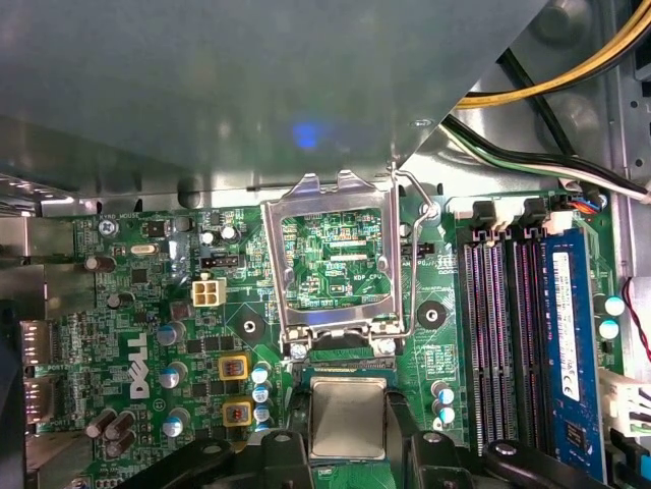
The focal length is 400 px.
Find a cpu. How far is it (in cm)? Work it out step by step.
Position in the image: (349, 416)
Edges: (347, 459), (348, 377)
Size in pixels = sqrt((348 - 347)^2 + (459 - 377)^2) = 82 px
Actual size ≈ 3.3 cm
Distance = focal length * actual size / size in pixels = 400 * 3.3 / 82 = 16.1 cm
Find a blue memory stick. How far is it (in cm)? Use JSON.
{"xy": [568, 336], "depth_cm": 14.7}
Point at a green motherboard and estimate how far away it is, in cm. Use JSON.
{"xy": [152, 306], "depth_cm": 16.5}
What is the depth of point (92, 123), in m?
0.090
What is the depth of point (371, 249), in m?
0.168
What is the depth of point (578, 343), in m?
0.142
